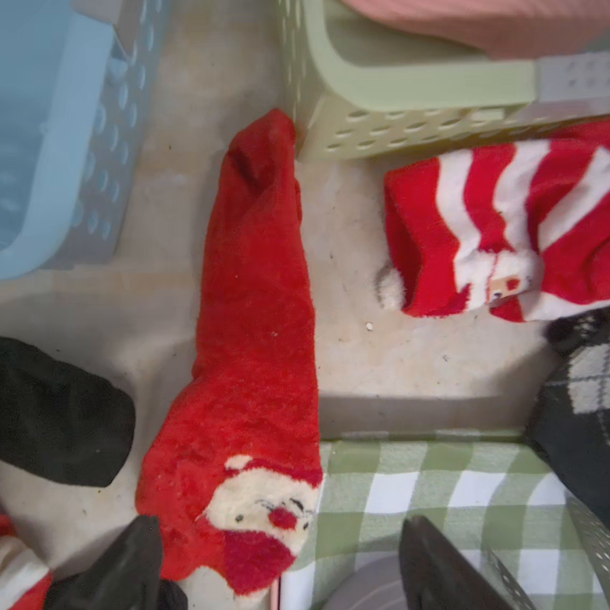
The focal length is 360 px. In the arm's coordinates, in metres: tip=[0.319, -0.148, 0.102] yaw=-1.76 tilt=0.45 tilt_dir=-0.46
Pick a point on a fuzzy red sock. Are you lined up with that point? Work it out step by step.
Fuzzy red sock: pixel (256, 326)
Where the gripper would land: (253, 446)
Error right in the image ≈ 0.001 m
Error up in the image ≈ 0.047 m
Image right, in the arm's axes = (cos(yaw), sin(yaw)) = (cos(-1.76), sin(-1.76)) = (-0.188, -0.982)
Image up, in the arm's axes = (-sin(yaw), cos(yaw)) = (0.982, -0.188)
Move = error right * image right + error up * image up = 0.001 * (-0.188, -0.982) + 0.047 * (0.982, -0.188) = (0.046, -0.010) m
Goal = tip + move = (0.319, -0.148) + (0.046, -0.010) = (0.365, -0.158) m
Length of the move = sqrt(0.046^2 + (-0.010)^2) = 0.047 m
Lined up (within 0.02 m)? 0.047 >= 0.02, so no
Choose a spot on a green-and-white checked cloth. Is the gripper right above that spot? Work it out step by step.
Green-and-white checked cloth: pixel (469, 494)
Where the gripper would land: (253, 446)
Error right in the image ≈ 0.112 m
Error up in the image ≈ -0.036 m
Image right, in the arm's axes = (cos(yaw), sin(yaw)) = (cos(-1.76), sin(-1.76)) = (-0.188, -0.982)
Image up, in the arm's axes = (-sin(yaw), cos(yaw)) = (0.982, -0.188)
Move = error right * image right + error up * image up = 0.112 * (-0.188, -0.982) + (-0.036) * (0.982, -0.188) = (-0.056, -0.103) m
Goal = tip + move = (0.319, -0.148) + (-0.056, -0.103) = (0.263, -0.251) m
Length of the move = sqrt((-0.056)^2 + (-0.103)^2) = 0.117 m
Lined up (within 0.02 m)? 0.117 >= 0.02, so no
